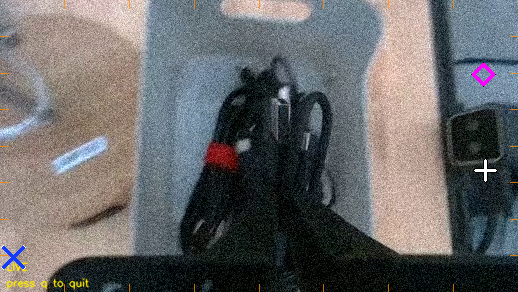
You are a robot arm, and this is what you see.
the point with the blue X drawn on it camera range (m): 0.19
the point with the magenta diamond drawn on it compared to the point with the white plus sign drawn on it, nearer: point with the white plus sign drawn on it
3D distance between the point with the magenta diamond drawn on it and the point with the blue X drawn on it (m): 0.43
